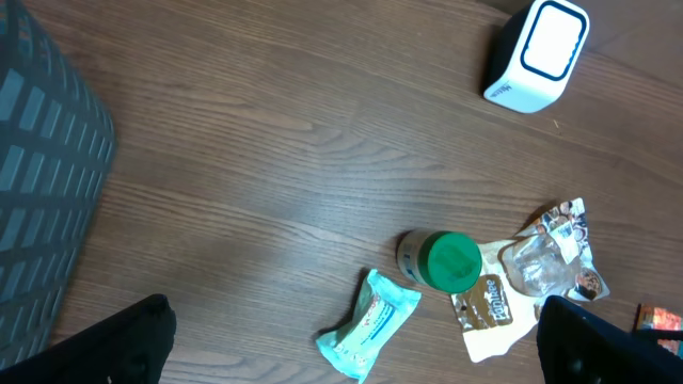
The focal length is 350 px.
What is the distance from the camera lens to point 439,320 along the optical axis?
45.1 centimetres

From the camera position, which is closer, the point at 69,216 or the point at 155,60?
the point at 69,216

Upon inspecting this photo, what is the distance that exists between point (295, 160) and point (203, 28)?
0.622ft

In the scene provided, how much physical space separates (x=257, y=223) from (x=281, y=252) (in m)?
0.044

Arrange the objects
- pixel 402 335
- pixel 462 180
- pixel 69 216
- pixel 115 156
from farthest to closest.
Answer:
1. pixel 462 180
2. pixel 402 335
3. pixel 115 156
4. pixel 69 216

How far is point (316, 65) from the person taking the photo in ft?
1.436

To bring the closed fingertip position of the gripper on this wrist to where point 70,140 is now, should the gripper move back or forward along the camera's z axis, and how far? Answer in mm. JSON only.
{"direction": "forward", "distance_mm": 173}

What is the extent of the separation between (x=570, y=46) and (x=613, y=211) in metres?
0.271

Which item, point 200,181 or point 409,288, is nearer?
point 200,181

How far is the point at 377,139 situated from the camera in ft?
1.476

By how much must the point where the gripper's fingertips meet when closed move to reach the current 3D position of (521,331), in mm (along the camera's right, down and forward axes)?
(47, 2, -6)

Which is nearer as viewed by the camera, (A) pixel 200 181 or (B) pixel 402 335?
(A) pixel 200 181

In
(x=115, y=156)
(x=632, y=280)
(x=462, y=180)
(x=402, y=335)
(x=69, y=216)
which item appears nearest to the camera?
(x=69, y=216)

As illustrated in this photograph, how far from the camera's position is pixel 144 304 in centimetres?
8.5

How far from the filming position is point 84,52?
0.375 metres

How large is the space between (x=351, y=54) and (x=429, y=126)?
14.0 centimetres

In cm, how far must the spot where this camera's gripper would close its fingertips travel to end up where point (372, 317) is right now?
31.5

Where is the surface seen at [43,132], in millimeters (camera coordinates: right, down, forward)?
(-199, -40, 228)

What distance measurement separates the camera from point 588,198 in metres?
0.526

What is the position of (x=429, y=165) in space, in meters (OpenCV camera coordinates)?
(0.115, -0.036, 0.465)

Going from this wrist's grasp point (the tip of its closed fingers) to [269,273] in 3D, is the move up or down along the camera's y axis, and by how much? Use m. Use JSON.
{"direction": "down", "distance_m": 0.060}

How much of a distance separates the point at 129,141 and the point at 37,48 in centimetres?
17.9

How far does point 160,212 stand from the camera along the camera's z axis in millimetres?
382

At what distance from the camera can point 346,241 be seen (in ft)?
1.409

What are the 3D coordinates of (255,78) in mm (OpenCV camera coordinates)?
(-106, -139, 418)

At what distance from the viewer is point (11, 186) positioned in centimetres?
21.0

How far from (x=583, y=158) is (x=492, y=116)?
0.169 m
